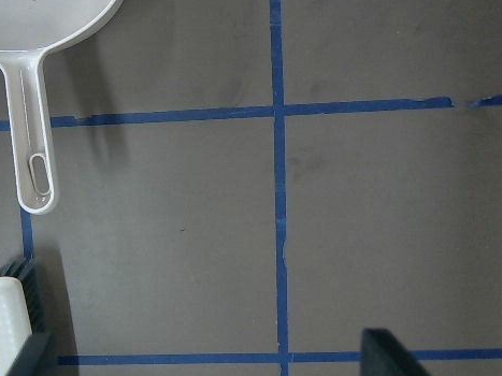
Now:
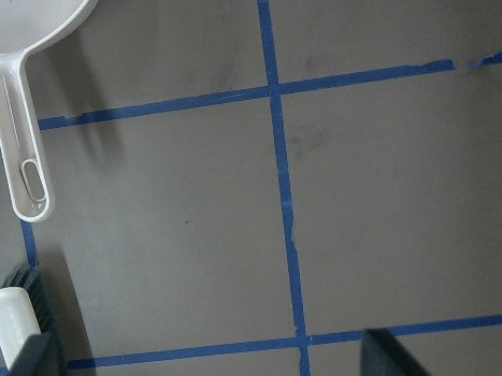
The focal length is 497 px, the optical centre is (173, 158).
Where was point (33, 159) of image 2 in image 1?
[42, 154]
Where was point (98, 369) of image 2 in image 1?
[81, 367]
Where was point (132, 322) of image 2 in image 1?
[120, 324]
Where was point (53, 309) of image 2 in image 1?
[43, 304]
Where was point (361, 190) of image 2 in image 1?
[354, 215]
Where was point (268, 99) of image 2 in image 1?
[272, 118]
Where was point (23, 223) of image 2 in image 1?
[23, 216]
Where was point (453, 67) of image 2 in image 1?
[451, 105]
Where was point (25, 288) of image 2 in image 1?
[19, 279]
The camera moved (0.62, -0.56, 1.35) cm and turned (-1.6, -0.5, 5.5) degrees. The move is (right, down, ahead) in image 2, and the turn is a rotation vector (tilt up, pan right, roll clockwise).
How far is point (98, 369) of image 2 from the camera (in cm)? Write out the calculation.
Same point in image 1: (81, 367)
Lens distortion: small
With the camera's turn undone = (81, 367) rotated by (1.6, 0.5, -5.5) degrees = (106, 358)
Shift in y = 358 - 369 = -11 px
Pixels from centre = 358 - 158 = 200 px
Depth = (focal length * move down - pixels from centre * move ahead) / shift = (497 * (-0.56) - 200 * 1.35) / (-11) = (-278.32 - 270) / (-11) = -548.32 / (-11) = 49.8 cm
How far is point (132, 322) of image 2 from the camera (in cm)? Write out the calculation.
Same point in image 1: (120, 324)
Lens distortion: small
With the camera's turn undone = (120, 324) rotated by (1.6, 0.5, -5.5) degrees = (140, 313)
Shift in y = 313 - 322 = -9 px, too small to triangulate
Depth by eye: about 47.9 cm
